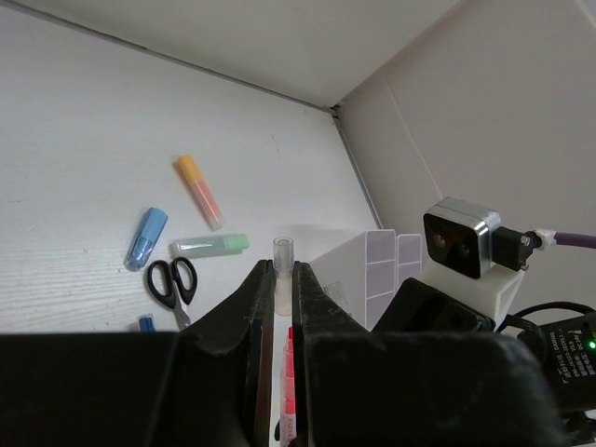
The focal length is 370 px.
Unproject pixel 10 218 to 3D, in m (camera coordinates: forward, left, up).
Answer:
(0.362, 0.291, 0.011)

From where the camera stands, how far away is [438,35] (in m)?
0.830

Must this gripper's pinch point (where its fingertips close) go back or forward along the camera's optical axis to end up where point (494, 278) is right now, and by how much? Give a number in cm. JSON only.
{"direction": "forward", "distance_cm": 6.8}

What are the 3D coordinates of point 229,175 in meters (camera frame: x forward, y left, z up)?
(0.603, 0.118, 0.088)

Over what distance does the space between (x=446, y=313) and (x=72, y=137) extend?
1.506ft

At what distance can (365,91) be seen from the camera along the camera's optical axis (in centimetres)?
96.5

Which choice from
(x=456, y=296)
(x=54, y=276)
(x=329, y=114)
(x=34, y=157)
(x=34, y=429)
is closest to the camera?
(x=34, y=429)

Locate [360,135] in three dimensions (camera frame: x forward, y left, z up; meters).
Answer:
(0.980, -0.162, 0.251)

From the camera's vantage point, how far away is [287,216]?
66.2 cm

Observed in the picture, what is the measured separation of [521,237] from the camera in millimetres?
210

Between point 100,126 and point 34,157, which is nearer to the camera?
point 34,157

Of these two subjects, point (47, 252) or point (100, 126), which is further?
point (100, 126)

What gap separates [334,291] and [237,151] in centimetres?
29.4

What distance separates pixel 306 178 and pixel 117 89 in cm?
37.6

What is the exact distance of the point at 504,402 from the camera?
0.030 m

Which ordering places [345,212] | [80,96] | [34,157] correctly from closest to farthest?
[34,157]
[80,96]
[345,212]

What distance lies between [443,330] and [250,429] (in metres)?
0.169

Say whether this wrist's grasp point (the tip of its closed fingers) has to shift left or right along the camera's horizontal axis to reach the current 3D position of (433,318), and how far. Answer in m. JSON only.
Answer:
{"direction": "right", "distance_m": 0.086}

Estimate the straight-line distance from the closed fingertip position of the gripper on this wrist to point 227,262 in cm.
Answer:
39.3

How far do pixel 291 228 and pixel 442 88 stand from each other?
502 millimetres

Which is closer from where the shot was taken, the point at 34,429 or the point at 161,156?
the point at 34,429

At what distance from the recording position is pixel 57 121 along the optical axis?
1.427 ft

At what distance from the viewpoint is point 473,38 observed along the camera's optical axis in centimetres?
77.9

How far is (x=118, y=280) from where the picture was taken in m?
0.411

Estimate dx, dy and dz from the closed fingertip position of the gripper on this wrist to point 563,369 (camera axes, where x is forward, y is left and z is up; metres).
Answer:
(0.071, -0.167, -0.070)

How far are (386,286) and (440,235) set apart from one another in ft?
1.358

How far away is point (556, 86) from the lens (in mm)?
687
